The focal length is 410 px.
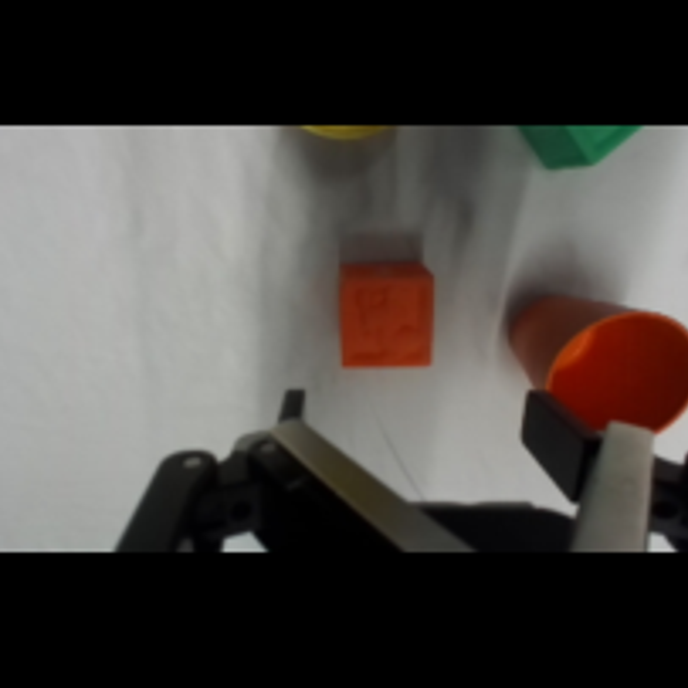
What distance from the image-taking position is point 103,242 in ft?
0.918

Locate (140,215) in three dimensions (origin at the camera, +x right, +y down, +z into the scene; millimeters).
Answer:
(-138, -87, 274)

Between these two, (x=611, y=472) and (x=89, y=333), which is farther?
(x=89, y=333)

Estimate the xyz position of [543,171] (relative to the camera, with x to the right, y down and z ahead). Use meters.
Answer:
(0.127, -0.111, 0.265)

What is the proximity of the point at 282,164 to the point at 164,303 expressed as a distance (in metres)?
0.129

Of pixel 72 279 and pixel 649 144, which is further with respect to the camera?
pixel 72 279

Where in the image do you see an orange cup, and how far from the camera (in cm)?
(618,364), 27.2 cm

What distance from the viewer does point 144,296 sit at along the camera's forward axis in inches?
11.52

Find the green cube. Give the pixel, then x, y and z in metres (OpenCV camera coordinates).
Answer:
[577,144], at (0.120, -0.103, 0.213)

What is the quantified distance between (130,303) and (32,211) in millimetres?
85

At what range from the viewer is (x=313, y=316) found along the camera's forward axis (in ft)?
0.974

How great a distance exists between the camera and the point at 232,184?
0.267 meters

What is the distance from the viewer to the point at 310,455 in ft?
0.320

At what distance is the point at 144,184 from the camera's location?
26.7cm

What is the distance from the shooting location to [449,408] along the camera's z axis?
0.321 meters

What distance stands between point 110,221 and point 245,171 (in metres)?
0.100

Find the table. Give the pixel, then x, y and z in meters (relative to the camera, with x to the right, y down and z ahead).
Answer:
(123, 299), at (-0.160, -0.032, 0.294)

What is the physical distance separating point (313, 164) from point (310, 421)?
0.189 meters

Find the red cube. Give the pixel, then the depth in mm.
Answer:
(388, 316), 244 mm

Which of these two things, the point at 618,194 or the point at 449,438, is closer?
the point at 618,194

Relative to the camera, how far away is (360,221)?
0.903ft
